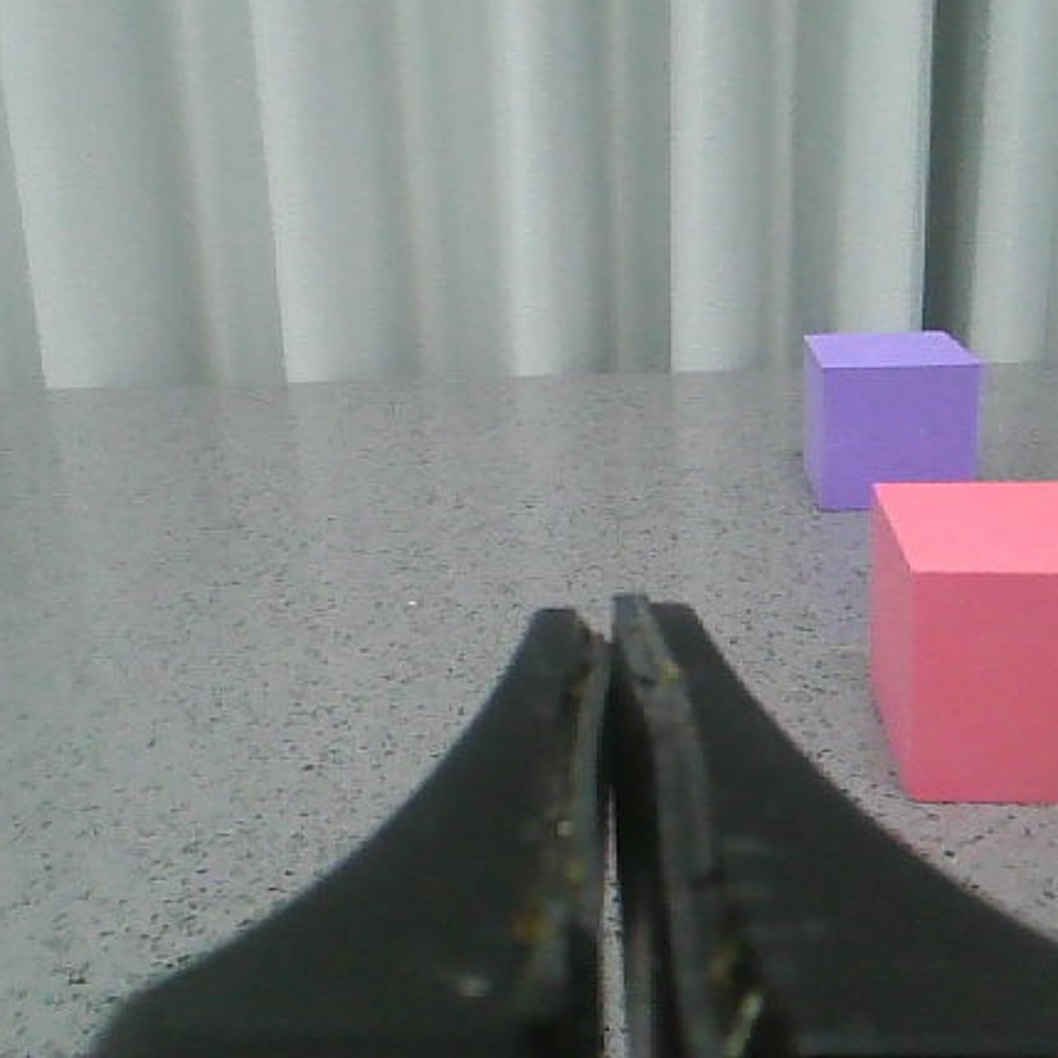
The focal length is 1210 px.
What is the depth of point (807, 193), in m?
0.709
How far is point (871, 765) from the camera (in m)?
0.309
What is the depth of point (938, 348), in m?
0.491
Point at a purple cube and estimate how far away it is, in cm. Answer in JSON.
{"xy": [891, 398], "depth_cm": 47.2}
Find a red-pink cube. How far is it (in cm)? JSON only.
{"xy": [1024, 602], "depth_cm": 27.7}
